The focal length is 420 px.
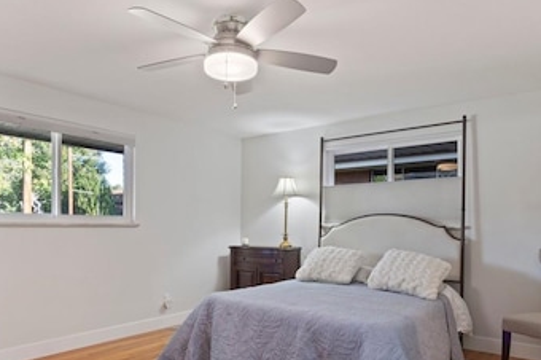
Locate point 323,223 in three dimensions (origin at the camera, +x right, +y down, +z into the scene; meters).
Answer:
(0.61, 0.52, 4.84)

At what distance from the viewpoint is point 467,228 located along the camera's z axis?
3.94 meters

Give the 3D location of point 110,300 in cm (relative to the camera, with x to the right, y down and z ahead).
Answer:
(-158, 119, 403)

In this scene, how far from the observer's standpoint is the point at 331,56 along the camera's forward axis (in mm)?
3038

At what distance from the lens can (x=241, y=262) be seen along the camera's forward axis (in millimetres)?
5059

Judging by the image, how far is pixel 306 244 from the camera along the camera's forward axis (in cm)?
499

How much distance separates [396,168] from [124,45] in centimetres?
284

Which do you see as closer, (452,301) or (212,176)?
(452,301)

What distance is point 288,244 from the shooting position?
4.93 meters

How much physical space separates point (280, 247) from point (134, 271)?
163cm

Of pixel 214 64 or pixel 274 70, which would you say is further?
pixel 274 70

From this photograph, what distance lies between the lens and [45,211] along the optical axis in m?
3.73

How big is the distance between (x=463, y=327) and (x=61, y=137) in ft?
12.6

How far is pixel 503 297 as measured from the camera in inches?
146

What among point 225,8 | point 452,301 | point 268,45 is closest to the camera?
point 225,8

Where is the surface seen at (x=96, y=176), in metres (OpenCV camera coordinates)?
(-1.71, -0.02, 4.15)

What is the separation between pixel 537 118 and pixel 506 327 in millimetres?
1810

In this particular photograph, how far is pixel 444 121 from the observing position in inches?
164

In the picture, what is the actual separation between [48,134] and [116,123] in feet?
2.18

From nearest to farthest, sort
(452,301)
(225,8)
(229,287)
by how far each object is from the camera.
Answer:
(225,8), (452,301), (229,287)

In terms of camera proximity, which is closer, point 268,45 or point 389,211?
point 268,45

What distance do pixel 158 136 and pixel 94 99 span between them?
2.56 feet

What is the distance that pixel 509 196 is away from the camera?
3.80 m
